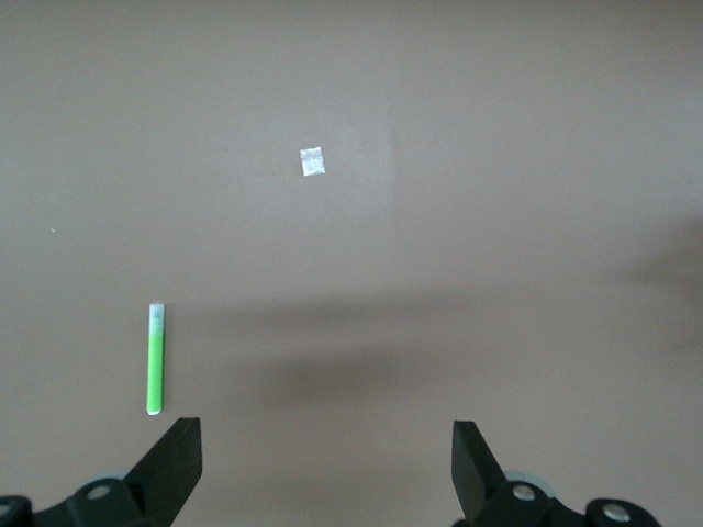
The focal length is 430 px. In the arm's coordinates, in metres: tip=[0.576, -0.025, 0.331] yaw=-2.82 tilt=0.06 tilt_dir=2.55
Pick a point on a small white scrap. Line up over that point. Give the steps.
Small white scrap: at (314, 164)
Spot straight below the gripper: (336, 284)
Error right in the picture ≈ -0.021 m
Error up in the picture ≈ 0.137 m
Picture right, in the arm's axes = (cos(yaw), sin(yaw)) = (cos(-2.82), sin(-2.82)) = (-0.949, -0.316)
Picture up, in the arm's axes = (-sin(yaw), cos(yaw)) = (0.316, -0.949)
Move = error right · picture right + error up · picture up = -0.021 · (-0.949, -0.316) + 0.137 · (0.316, -0.949) = (0.063, -0.123) m
Goal = tip + move = (0.576, -0.025) + (0.063, -0.123) = (0.639, -0.148) m
Distance to move = √(0.063² + (-0.123)²) = 0.138 m
Lined up already (within 0.02 m)? 0.138 ≥ 0.02, so no
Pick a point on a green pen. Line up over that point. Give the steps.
Green pen: at (155, 360)
Spot straight below the gripper: (336, 284)
Error right in the picture ≈ -0.214 m
Error up in the picture ≈ -0.085 m
Picture right, in the arm's axes = (cos(yaw), sin(yaw)) = (cos(-2.82), sin(-2.82)) = (-0.949, -0.316)
Picture up, in the arm's axes = (-sin(yaw), cos(yaw)) = (0.316, -0.949)
Move = error right · picture right + error up · picture up = -0.214 · (-0.949, -0.316) + (-0.085) · (0.316, -0.949) = (0.176, 0.148) m
Goal = tip + move = (0.576, -0.025) + (0.176, 0.148) = (0.752, 0.123) m
Distance to move = √(0.176² + 0.148²) = 0.230 m
Lined up already (within 0.02 m)? 0.230 ≥ 0.02, so no
